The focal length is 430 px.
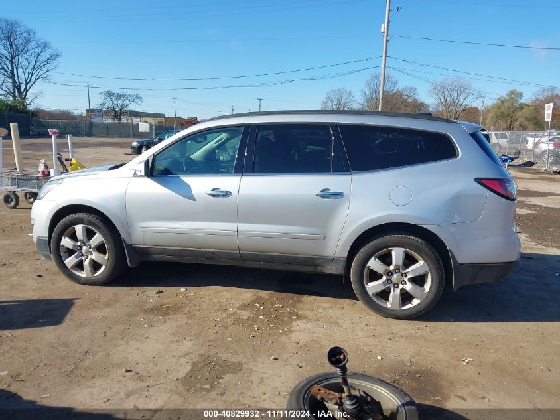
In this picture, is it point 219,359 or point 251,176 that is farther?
point 251,176

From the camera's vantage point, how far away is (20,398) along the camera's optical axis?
9.22 feet

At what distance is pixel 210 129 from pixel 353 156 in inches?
59.9

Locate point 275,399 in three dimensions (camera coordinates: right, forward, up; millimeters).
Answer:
(-29, 2844, -1254)

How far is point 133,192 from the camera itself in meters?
4.50

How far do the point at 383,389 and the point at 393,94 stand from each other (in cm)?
5268

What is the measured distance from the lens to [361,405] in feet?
8.24

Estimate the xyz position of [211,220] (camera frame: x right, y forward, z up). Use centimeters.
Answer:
(-69, 433, -11)

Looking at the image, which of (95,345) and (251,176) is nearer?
(95,345)

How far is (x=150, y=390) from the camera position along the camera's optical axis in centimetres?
293

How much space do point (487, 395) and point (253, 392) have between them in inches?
62.9

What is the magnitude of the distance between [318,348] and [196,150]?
7.79ft

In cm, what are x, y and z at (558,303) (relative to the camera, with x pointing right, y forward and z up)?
(292, 451, -98)

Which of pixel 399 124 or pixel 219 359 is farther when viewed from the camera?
pixel 399 124

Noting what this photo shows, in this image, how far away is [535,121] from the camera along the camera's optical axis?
67158 millimetres

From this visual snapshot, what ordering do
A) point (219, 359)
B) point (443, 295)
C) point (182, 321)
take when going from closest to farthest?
point (219, 359) < point (182, 321) < point (443, 295)

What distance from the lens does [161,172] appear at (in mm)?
4554

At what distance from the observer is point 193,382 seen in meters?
3.03

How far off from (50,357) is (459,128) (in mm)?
4005

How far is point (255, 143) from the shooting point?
4.36m

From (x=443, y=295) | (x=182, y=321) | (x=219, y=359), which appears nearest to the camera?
(x=219, y=359)

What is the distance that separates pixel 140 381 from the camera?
303 centimetres

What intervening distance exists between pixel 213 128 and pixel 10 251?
3.68 m
